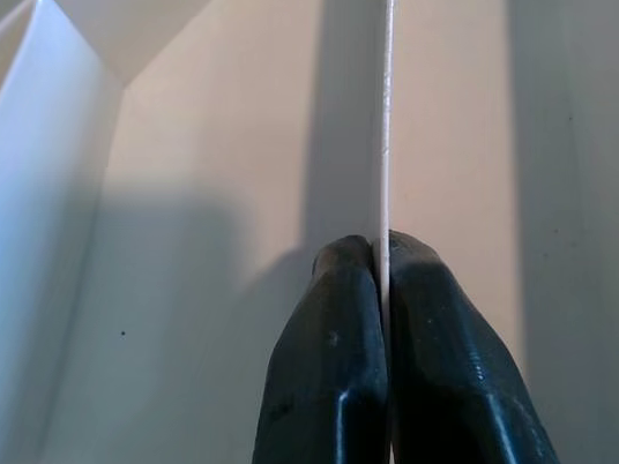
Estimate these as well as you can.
I want to know how far point x=273, y=177 is from the camera.
(A) 3.0 cm
(B) 12.8 cm
(C) 26.3 cm
(D) 6.3 cm
B
distance from camera to point x=224, y=99?
(A) 24.1 cm
(B) 8.2 cm
(C) 14.0 cm
C
Q: distance between point x=173, y=302 and point x=314, y=238?
(A) 3.9 cm
(B) 2.1 cm
A
What's the distance to point x=173, y=302 from the camera position?
(A) 3.9 cm
(B) 12.1 cm
(C) 2.2 cm
(D) 6.9 cm
B
what is distance of point x=66, y=317 to the camera
(A) 3.1 cm
(B) 12.2 cm
(C) 6.1 cm
(D) 1.6 cm
B
